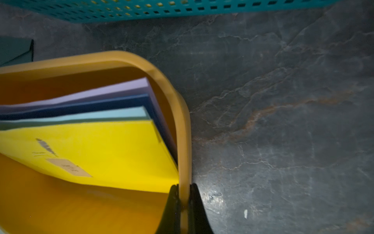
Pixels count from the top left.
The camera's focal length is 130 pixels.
How much should the claw move across and up or down to aim at the yellow envelope near 111,145? Reply in plain English. Roughly 5.3 centimetres to the left and 2.8 centimetres up.
What forward advance puts the fingertips level with the yellow envelope near 111,145? Reply in plain English. Roughly 1.3 centimetres ahead of the tips.
